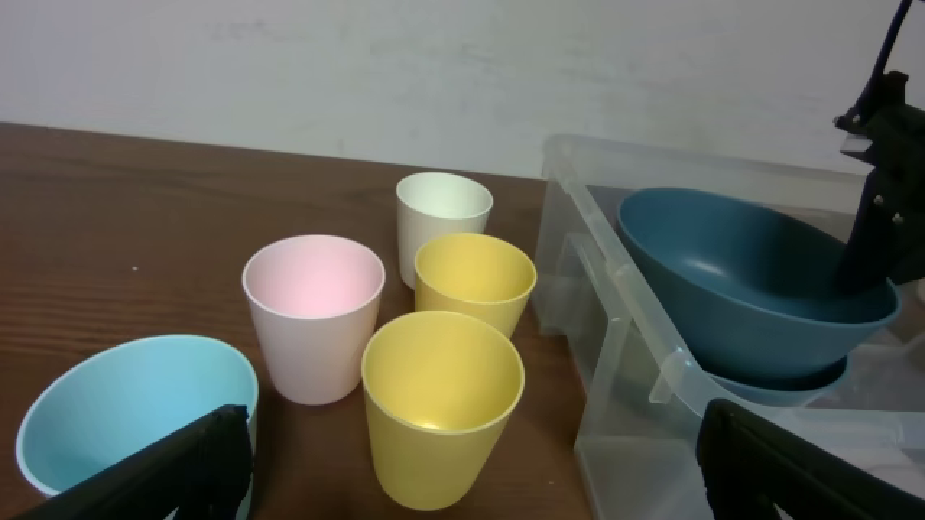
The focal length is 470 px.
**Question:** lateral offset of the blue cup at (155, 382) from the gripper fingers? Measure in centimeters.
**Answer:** Left by 13.9 centimeters

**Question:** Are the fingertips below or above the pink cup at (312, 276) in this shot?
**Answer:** Below

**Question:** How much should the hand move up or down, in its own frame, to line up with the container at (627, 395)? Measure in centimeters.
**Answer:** Down by 8.3 centimeters

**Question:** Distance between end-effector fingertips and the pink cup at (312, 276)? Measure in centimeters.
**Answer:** 22.2 centimeters

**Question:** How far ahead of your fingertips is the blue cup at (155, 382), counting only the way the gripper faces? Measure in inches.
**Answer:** 3.6 inches

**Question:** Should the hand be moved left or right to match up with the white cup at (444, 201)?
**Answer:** Left

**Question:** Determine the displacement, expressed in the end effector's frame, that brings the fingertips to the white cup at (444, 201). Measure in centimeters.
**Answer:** Left by 1.8 centimeters / down by 5.5 centimeters / forward by 30.1 centimeters

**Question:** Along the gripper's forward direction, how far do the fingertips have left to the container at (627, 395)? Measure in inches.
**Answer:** 4.0 inches

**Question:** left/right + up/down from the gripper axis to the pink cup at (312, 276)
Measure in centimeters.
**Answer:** Left by 9.6 centimeters / down by 6.6 centimeters

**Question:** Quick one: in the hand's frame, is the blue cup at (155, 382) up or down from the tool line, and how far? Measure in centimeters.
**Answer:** Down by 6.8 centimeters

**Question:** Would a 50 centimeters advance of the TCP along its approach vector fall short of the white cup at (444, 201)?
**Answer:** Nope

